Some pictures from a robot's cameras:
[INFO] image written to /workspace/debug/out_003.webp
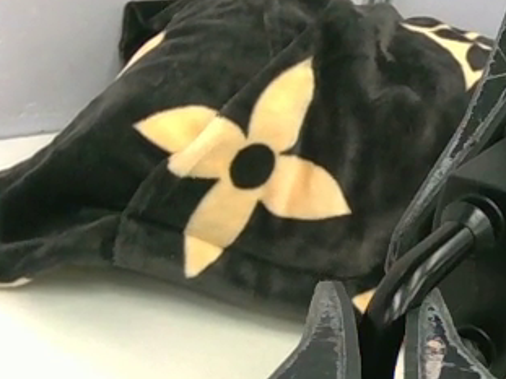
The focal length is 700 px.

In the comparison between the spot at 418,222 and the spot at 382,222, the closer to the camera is the spot at 418,222.
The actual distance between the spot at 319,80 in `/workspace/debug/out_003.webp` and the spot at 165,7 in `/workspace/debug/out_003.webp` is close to 29.4 centimetres.
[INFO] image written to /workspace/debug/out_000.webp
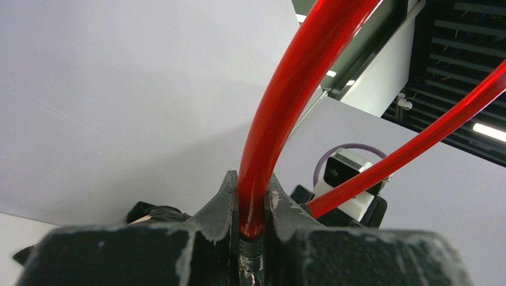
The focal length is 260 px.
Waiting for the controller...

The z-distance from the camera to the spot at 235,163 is 105.1 centimetres.
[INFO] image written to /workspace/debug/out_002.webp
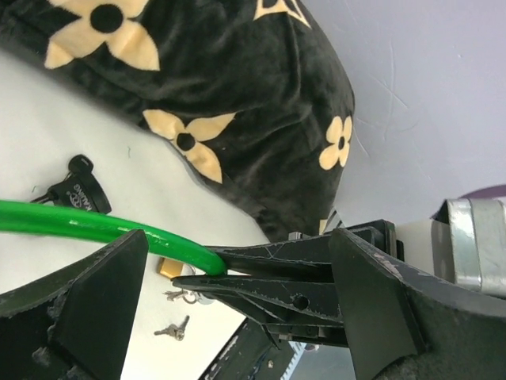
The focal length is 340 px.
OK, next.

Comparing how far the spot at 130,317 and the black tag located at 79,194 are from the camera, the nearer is the spot at 130,317.
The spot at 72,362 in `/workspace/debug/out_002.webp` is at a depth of 8.4 centimetres.
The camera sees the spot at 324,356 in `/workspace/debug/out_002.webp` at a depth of 65.4 centimetres.
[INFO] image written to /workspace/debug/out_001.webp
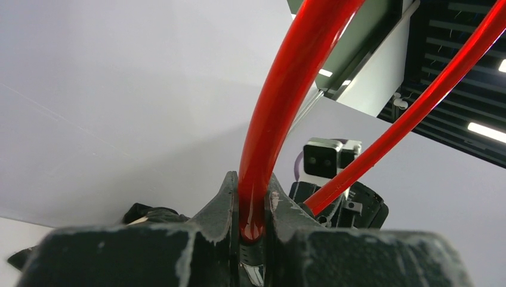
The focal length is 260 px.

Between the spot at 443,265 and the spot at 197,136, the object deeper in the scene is the spot at 197,136.
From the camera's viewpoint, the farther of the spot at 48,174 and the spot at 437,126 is the spot at 437,126.
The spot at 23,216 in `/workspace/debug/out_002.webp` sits 13.0 centimetres from the camera.
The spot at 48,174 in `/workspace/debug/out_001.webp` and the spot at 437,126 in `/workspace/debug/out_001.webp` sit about 304.1 centimetres from each other.
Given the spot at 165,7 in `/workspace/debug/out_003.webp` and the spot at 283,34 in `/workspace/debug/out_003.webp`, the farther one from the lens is the spot at 165,7 in `/workspace/debug/out_003.webp`.
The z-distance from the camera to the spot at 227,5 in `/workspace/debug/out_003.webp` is 64.0 centimetres.
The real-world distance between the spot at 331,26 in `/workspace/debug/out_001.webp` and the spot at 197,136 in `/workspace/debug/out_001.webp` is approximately 82.2 centimetres.
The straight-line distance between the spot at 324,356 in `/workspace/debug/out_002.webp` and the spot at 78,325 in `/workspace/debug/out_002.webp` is 65.9 centimetres.
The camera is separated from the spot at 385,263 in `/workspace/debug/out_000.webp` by 3.2 centimetres.
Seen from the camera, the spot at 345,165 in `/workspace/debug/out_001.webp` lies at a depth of 29.8 centimetres.
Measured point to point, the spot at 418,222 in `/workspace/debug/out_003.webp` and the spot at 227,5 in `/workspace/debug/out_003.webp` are 51.0 centimetres apart.
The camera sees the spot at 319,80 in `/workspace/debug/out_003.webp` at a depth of 52.7 centimetres.
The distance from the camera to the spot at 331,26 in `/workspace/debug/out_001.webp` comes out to 6.9 centimetres.
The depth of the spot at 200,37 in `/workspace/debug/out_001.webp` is 70.8 centimetres.
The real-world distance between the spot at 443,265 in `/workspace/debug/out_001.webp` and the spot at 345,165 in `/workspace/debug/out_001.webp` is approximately 27.8 centimetres.
